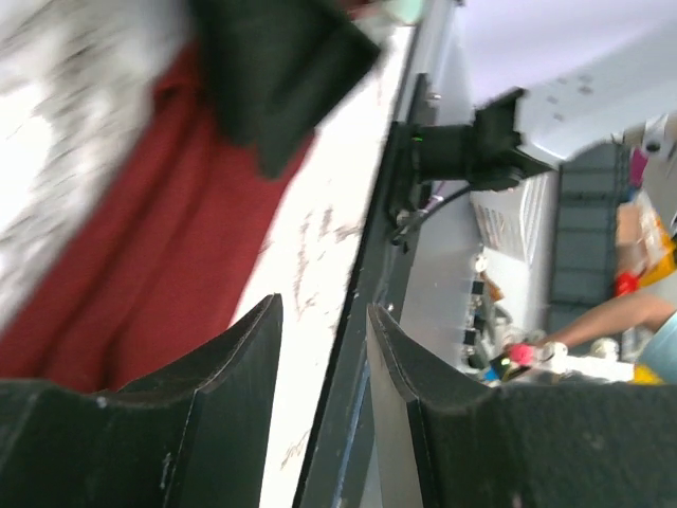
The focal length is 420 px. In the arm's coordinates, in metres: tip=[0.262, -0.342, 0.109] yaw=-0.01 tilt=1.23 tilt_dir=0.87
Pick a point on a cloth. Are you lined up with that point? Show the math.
Cloth: at (146, 285)
Where the gripper would land if it went straight down: (177, 295)
Error right in the image ≈ -0.016 m
Error up in the image ≈ 0.007 m
Image right, in the arm's axes = (cos(yaw), sin(yaw)) = (cos(-0.01), sin(-0.01)) = (1.000, -0.010)
Image up, in the arm's axes = (-sin(yaw), cos(yaw)) = (0.010, 1.000)
Move = error right × image right + error up × image up = -0.016 × (1.000, -0.010) + 0.007 × (0.010, 1.000) = (-0.016, 0.007) m
Goal = tip + move = (0.262, -0.342) + (-0.016, 0.007) = (0.246, -0.335) m
Length of the move = √((-0.016)² + 0.007²) = 0.017 m
Lined up (within 0.02 m)? 0.017 < 0.02, so yes
